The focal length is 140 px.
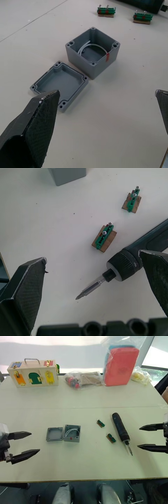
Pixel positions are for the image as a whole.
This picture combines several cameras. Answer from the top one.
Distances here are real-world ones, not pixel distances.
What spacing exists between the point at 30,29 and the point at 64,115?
0.788 ft

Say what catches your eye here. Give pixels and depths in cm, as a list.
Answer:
- lid [58,83]: 26.4 cm
- open box [92,51]: 29.7 cm

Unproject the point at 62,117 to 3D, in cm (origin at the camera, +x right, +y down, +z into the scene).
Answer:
(-3.6, 5.6, 23.4)

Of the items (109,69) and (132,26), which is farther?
(132,26)

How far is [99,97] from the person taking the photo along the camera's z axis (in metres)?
0.250

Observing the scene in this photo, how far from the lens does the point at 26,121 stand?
0.064m

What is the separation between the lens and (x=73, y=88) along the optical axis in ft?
0.842

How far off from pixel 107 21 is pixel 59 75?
0.656 ft

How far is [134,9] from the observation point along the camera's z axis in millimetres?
380

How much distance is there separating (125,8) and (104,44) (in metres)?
0.183

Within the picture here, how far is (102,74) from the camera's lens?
0.276m

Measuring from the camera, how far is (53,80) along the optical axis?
0.266m

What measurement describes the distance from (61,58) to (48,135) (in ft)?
0.776

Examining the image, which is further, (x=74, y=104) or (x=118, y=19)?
(x=118, y=19)

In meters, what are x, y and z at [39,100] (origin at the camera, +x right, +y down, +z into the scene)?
(-0.024, 0.009, 0.077)

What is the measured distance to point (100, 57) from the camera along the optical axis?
0.289 meters

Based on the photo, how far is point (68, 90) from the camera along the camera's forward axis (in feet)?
0.834

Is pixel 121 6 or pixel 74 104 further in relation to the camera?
pixel 121 6
